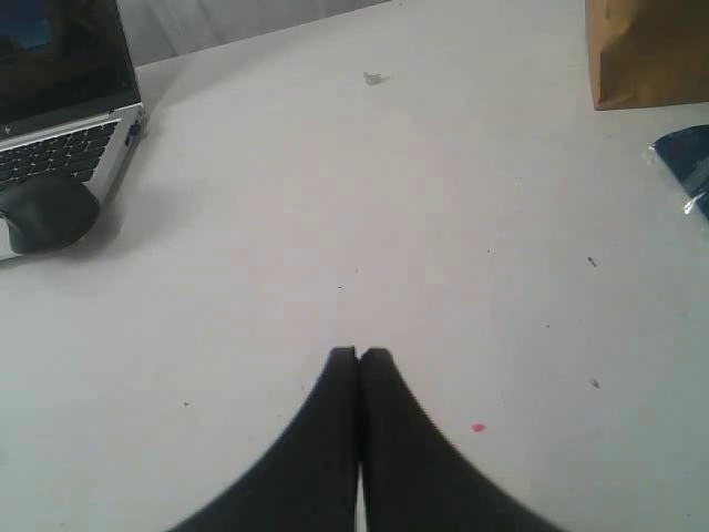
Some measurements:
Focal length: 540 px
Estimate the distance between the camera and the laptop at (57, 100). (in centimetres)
Approx. 44.1 centimeters

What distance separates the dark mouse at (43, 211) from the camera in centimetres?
Approx. 31.5 centimeters

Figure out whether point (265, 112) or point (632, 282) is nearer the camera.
Point (632, 282)

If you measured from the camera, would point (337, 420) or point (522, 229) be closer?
Point (337, 420)

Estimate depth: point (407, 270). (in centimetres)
Approx. 27.4 centimeters

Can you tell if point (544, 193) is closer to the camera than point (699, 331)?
Nope

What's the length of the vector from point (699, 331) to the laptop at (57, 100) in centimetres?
Approx. 45.9 centimeters

